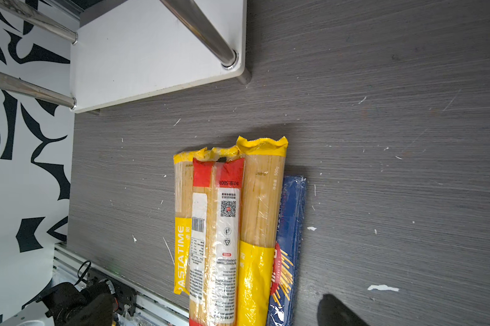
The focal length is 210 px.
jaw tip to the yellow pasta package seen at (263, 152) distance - 0.255 m
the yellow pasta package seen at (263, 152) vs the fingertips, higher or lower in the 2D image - higher
